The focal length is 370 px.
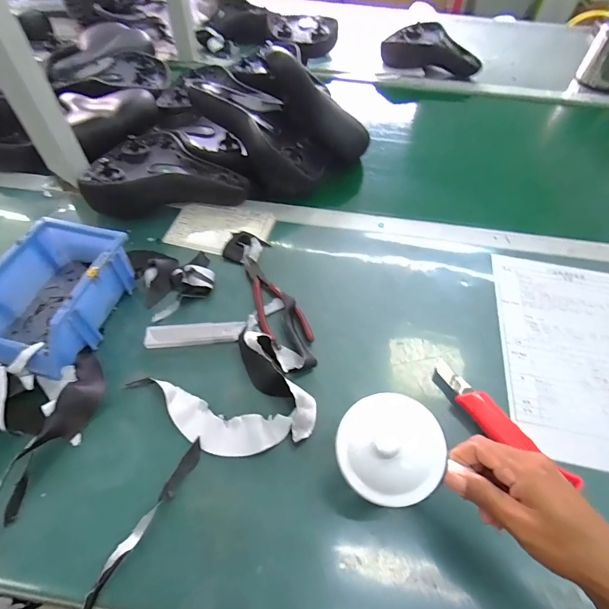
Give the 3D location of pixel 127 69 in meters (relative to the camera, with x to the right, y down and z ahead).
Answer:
(-0.402, -0.534, 0.835)

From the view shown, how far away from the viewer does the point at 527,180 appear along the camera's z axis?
44.14 inches

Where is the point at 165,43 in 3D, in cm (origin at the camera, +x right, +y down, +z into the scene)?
(-40.2, -75.4, 106.1)

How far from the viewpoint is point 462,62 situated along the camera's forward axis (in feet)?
3.04

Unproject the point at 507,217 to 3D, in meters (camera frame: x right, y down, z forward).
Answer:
(0.667, -0.286, 1.212)

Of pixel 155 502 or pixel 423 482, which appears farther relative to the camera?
pixel 155 502

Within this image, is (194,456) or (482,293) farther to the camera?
(482,293)

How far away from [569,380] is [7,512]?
2.006 feet

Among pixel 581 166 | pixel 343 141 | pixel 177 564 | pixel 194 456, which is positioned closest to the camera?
pixel 177 564

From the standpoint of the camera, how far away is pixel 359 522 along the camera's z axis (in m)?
0.36

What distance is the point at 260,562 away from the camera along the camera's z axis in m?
0.33

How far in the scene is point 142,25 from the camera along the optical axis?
105.8cm

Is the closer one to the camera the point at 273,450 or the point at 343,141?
the point at 273,450

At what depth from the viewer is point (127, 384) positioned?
415mm

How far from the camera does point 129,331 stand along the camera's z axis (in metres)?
0.47

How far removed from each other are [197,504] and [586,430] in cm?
42.0

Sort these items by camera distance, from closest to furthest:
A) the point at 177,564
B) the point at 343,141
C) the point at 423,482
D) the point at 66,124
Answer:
the point at 423,482 → the point at 177,564 → the point at 66,124 → the point at 343,141

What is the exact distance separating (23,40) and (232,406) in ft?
1.75

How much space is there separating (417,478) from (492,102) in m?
1.01

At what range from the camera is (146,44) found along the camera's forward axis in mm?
916

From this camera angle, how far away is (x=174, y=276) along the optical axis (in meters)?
0.50

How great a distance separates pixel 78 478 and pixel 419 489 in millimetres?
323

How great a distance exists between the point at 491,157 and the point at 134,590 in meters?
1.26
